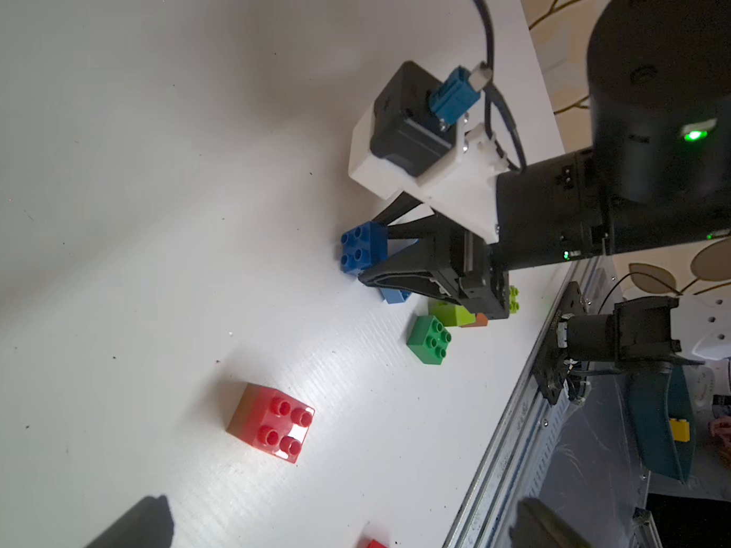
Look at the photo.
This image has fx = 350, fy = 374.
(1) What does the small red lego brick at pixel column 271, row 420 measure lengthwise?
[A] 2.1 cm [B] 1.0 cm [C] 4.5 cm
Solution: C
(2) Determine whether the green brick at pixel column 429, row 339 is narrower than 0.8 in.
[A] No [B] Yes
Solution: A
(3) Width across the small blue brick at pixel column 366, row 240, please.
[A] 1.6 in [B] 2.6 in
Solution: A
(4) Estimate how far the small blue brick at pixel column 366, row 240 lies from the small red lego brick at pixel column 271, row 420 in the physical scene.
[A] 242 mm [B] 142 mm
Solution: B
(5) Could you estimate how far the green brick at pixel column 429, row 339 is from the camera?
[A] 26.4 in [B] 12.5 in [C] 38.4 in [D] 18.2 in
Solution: B
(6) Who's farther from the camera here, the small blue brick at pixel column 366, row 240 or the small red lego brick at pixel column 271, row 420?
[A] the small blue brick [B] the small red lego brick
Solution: A
